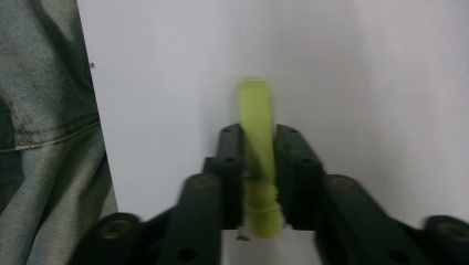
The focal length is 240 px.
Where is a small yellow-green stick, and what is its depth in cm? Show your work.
Pixel: (262, 209)
Endpoints: (252, 80), (265, 237)
Apparent span = sqrt((265 - 252)^2 + (237 - 80)^2) = 158 px
Actual span: about 6.0 cm
Distance = focal length * actual span / apparent span = 240 * 6.0 / 158 = 9.1 cm
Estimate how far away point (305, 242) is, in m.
0.108
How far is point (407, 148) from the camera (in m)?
0.111
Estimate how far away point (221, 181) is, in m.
0.075
